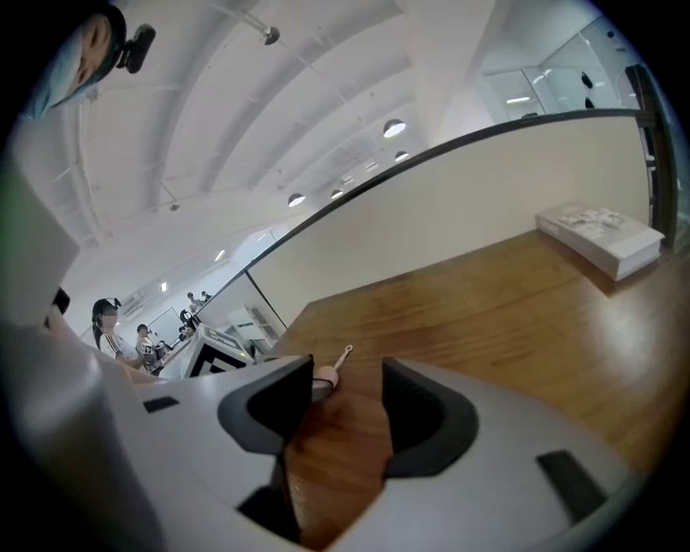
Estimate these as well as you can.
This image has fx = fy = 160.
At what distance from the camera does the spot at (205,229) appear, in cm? Approx. 296.2 cm.
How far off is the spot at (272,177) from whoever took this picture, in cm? Approx. 402.1 cm.
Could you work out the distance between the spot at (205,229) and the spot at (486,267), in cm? Approx. 459.8 cm.
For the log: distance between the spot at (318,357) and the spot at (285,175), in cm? Approx. 535.3 cm.
